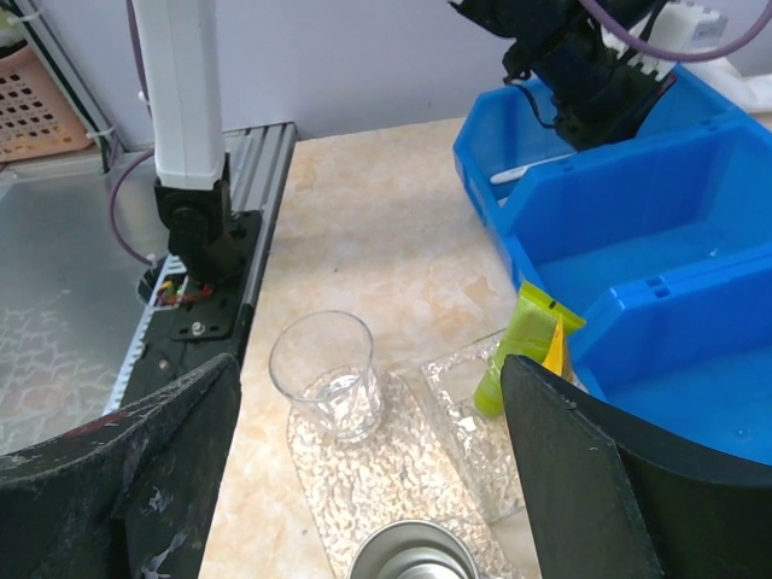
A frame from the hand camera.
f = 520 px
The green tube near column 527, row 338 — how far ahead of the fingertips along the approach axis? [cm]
Approx. 12.1 cm.

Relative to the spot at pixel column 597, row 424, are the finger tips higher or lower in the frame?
Higher.

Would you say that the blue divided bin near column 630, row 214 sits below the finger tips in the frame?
No.

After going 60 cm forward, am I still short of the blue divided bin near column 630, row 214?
No.

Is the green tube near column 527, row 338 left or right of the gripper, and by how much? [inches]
3.8 in right.

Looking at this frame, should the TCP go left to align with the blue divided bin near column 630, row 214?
No.

